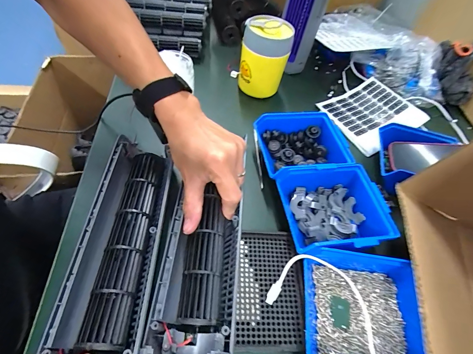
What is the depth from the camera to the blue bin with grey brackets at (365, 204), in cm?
35.9
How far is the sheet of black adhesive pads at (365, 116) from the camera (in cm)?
54.3
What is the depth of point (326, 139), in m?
0.390
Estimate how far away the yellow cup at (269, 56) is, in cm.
51.2
